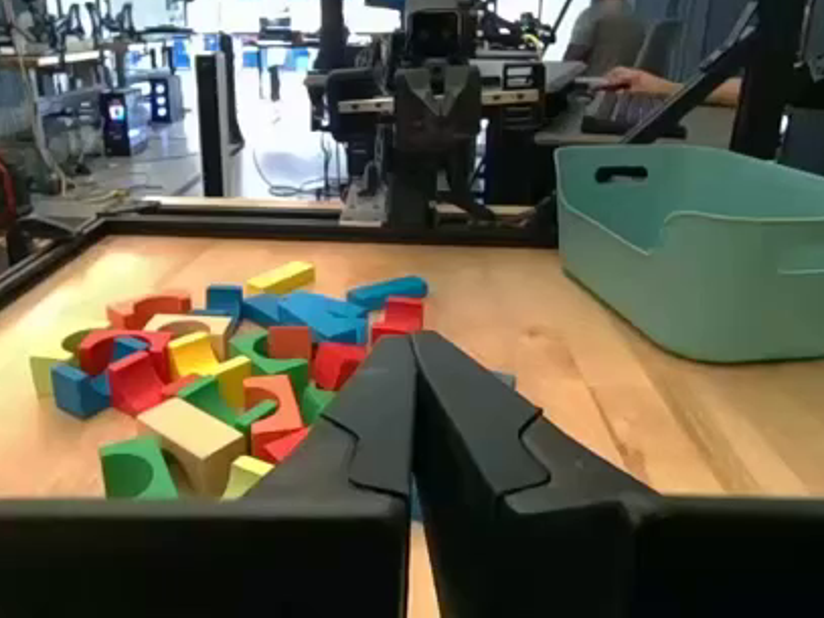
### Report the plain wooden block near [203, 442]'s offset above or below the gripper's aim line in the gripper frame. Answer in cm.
Shift 15.7 cm down.

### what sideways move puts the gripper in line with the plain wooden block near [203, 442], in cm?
Should be 8.7 cm to the left.

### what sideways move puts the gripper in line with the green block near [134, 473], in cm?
Should be 12.1 cm to the left.

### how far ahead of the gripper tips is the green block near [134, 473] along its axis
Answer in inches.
The green block near [134, 473] is 7.3 in ahead.

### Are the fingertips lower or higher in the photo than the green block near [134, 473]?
The fingertips are higher in the photo.

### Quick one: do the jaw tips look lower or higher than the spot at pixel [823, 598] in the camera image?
In the camera image, the jaw tips appear higher than the spot at pixel [823, 598].

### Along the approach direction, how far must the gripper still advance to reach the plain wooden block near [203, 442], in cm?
Around 20.1 cm forward.

